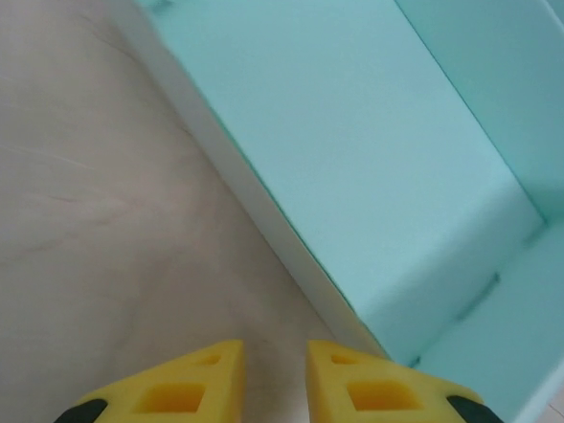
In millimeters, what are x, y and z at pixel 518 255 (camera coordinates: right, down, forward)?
(90, 17, 143)

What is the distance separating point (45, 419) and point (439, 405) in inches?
3.56

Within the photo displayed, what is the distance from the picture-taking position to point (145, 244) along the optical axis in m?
0.104

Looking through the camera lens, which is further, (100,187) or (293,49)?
(293,49)

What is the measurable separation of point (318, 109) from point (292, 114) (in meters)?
0.010

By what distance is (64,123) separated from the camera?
10.4 cm

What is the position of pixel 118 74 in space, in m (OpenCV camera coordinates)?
(-0.049, -0.041, 0.111)

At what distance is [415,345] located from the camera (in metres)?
0.122

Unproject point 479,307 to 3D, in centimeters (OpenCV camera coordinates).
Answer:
(6.8, 3.3, 13.0)

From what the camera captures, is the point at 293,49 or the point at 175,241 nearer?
the point at 175,241

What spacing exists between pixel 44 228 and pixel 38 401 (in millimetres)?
43

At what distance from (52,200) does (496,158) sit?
0.511ft

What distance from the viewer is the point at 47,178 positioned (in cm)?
10.0

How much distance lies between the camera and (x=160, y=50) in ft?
0.350

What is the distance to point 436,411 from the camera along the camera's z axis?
0.198ft

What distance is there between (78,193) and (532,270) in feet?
0.484

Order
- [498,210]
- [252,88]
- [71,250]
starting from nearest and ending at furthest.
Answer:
[71,250] → [252,88] → [498,210]

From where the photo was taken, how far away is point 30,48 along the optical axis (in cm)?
10.5

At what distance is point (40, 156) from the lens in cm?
10.0

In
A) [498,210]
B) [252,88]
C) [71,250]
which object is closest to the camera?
[71,250]

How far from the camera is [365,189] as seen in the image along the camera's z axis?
0.423 feet

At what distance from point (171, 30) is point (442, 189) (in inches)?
4.22
